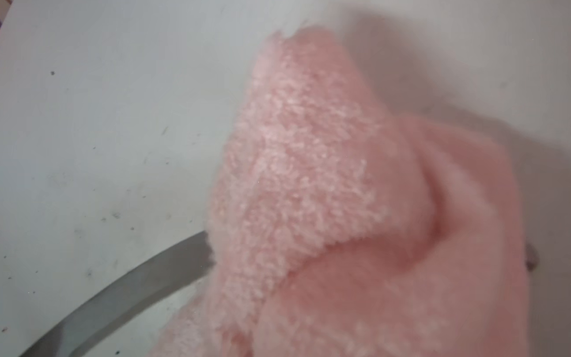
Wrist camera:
The 3D distance between pixel (534,179) and pixel (217,82) comes to 14.3 cm.
Pixel (274,220) and pixel (547,262) are 8.9 cm apart.
distance from pixel (546,228) to pixel (200,202) is roughly 14.1 cm
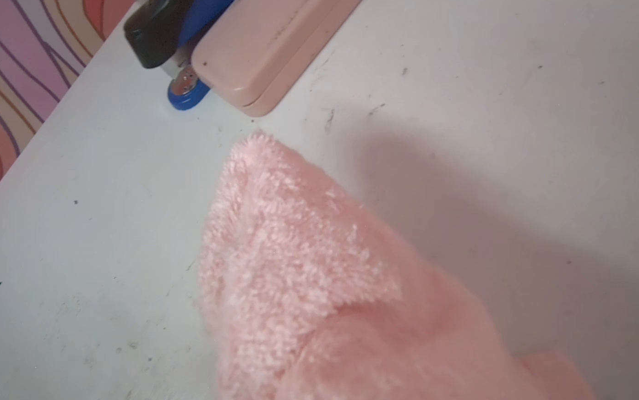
The 3D distance between pixel (409,124) and pixel (40,91) comes to 43.7 cm.
Pixel (248,156) and pixel (551,231) are 13.7 cm apart.
distance from pixel (419,57) to pixel (235,59) is roughly 12.1 cm
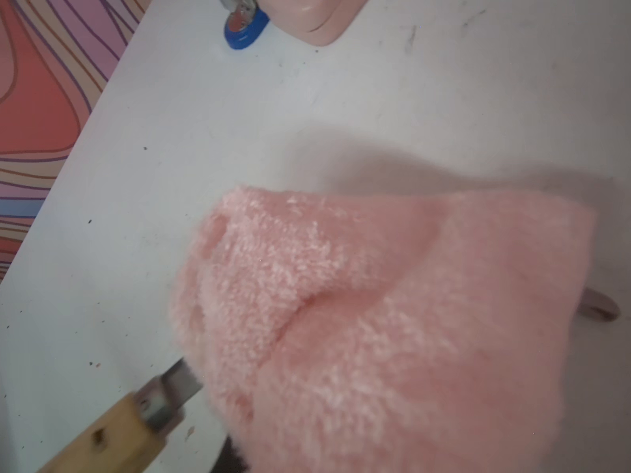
The 3D distance between pixel (67,195) and pixel (138,100) comes to 13.4 cm.
Pixel (532,100) and pixel (135,289) are 27.3 cm apart.
distance from pixel (29,330) to pixel (182,135) is roughly 26.3 cm
